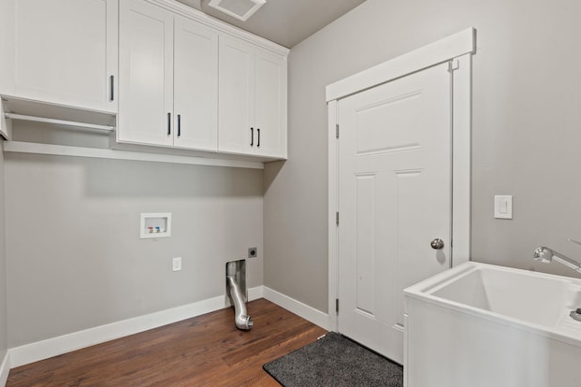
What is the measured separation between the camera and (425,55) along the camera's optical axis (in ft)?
5.80

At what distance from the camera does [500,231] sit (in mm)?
1491

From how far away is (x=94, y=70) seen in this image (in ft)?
6.10

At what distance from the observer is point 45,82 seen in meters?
1.69

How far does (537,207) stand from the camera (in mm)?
1375

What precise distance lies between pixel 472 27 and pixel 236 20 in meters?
1.78

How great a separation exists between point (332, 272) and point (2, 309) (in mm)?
2239

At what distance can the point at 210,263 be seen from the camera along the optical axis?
284 centimetres

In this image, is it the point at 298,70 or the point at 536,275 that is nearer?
the point at 536,275

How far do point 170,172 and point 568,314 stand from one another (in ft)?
8.88

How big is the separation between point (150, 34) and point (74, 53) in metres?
0.53

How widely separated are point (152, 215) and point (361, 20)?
2379 mm

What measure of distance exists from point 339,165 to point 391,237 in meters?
0.72

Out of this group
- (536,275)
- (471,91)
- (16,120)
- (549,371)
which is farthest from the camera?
(16,120)

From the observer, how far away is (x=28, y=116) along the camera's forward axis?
1907mm

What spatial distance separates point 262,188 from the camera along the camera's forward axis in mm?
3254

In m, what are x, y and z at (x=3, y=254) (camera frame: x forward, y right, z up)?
(1.84, -1.86, -0.40)

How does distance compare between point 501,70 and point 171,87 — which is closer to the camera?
point 501,70

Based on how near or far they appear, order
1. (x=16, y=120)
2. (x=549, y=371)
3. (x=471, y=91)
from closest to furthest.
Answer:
(x=549, y=371) < (x=471, y=91) < (x=16, y=120)

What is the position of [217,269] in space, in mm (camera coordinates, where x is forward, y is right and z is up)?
(2890, -747, -782)

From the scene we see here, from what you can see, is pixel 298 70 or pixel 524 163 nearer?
pixel 524 163

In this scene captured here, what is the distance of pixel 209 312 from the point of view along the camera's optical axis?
2795 mm

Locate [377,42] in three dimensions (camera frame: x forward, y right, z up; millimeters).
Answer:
(2082, 645, 1119)
